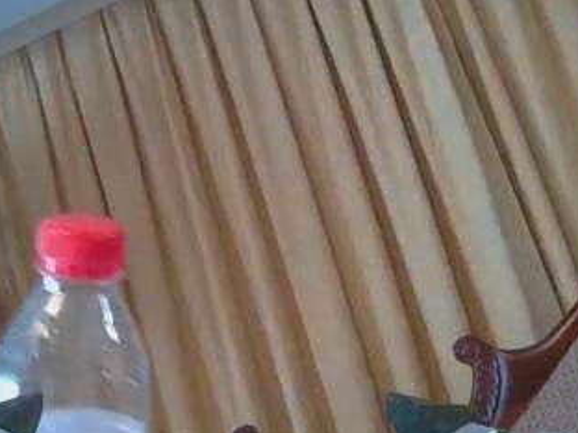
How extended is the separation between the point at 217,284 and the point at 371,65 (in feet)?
2.677

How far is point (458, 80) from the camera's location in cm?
218.3

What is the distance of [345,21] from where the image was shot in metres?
2.280

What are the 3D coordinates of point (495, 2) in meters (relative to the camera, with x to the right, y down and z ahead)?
(0.584, -0.615, 2.211)

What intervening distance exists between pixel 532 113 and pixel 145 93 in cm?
120.3

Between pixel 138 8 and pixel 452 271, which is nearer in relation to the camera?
pixel 452 271

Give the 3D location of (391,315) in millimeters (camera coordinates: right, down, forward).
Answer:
(294, 292, 2186)

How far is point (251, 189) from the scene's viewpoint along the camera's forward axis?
2.324 m

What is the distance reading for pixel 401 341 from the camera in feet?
7.140

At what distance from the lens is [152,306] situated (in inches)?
93.40

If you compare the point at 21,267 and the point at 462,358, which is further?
the point at 21,267

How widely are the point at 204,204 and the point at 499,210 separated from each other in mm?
884

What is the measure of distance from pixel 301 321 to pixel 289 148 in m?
0.536

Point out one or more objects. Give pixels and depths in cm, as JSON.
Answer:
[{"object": "bottle", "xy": [73, 348], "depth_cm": 26.4}]

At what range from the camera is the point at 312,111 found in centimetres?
230.1

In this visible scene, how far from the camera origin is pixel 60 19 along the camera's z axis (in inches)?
97.01

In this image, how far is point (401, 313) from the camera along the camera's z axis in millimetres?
2184

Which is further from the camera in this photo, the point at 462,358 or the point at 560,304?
the point at 560,304
